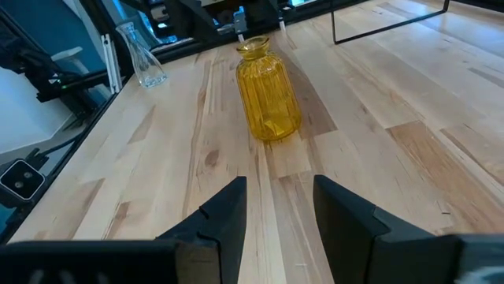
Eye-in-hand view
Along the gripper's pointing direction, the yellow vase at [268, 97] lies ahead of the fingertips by 17.9 cm.
